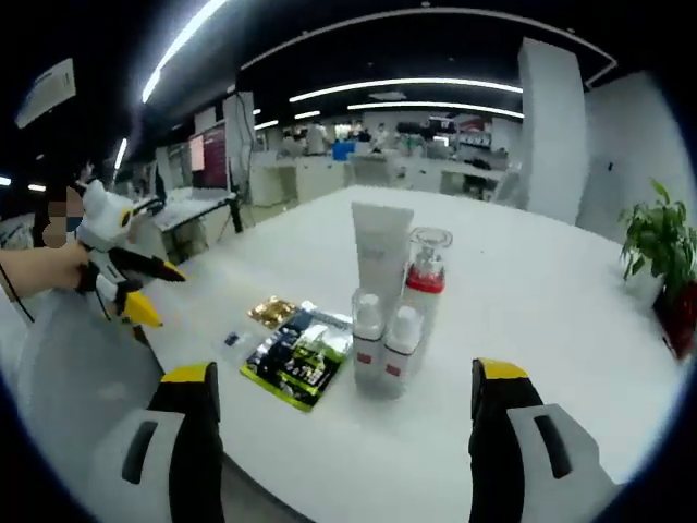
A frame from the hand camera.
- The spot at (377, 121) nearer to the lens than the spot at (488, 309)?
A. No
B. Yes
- A.
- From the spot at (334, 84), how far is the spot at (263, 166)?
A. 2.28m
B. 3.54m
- A.
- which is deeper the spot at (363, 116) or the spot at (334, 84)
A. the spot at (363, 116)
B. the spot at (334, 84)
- A.
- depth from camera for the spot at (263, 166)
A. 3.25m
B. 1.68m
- A.
